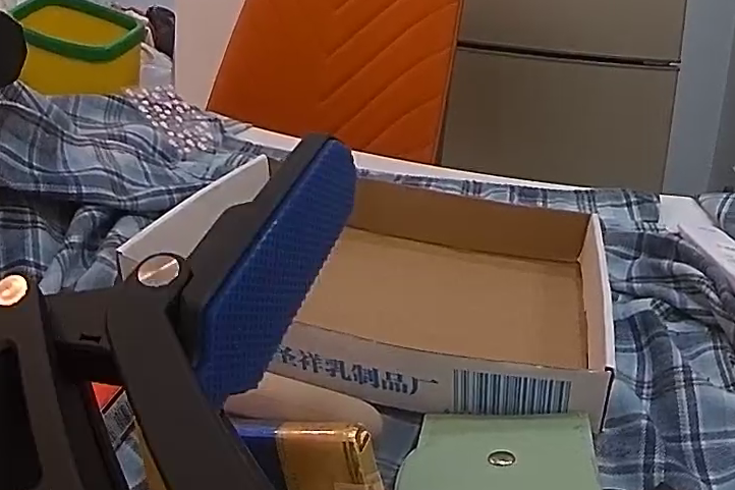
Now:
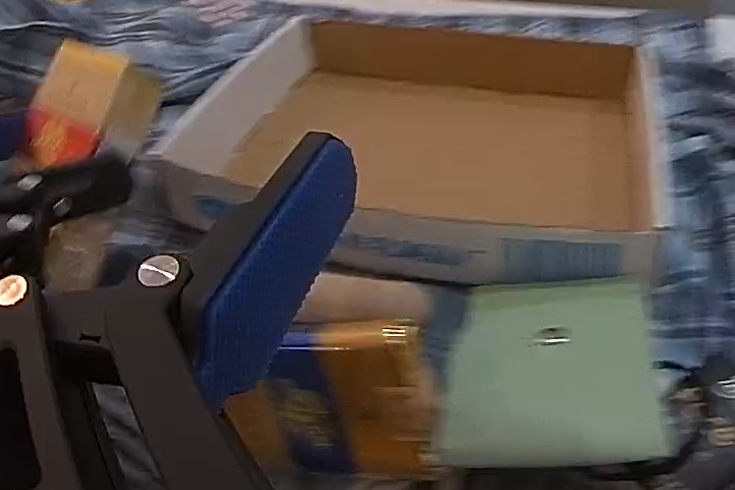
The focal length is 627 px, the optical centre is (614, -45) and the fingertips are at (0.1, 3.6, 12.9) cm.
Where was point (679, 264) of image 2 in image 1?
[626, 408]
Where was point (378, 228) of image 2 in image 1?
[334, 350]
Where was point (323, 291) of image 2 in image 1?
[279, 393]
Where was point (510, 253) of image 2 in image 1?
[461, 384]
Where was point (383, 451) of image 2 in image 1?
out of view
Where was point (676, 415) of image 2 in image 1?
out of view
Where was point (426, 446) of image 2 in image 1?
out of view
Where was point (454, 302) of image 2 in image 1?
[403, 427]
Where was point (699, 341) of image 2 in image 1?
[646, 475]
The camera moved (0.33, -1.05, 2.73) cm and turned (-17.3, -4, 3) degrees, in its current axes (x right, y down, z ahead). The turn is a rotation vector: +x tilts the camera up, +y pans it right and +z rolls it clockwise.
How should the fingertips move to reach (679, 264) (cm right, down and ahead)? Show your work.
Same point in image 1: (626, 408)
Lens distortion: too large to triangulate
Depth by eye ≈ 26.3 cm
Right of the camera ≈ 3.0 cm
Down from the camera ≈ 14.2 cm
From the fingertips = (right, down, depth) - fingertips = (3.0, 14.2, 26.3) - (0.1, 3.6, 12.9) = (2.9, 10.6, 13.4) cm
Is that point where the fingertips would close? no
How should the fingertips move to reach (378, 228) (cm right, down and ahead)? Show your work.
Same point in image 1: (334, 350)
Lens distortion: too large to triangulate
Depth by eye ≈ 22.9 cm
Right of the camera ≈ -9.8 cm
Down from the camera ≈ 11.3 cm
From the fingertips = (right, down, depth) - fingertips = (-9.8, 11.3, 22.9) - (0.1, 3.6, 12.9) = (-9.9, 7.7, 10.0) cm
Is that point where the fingertips would close? no
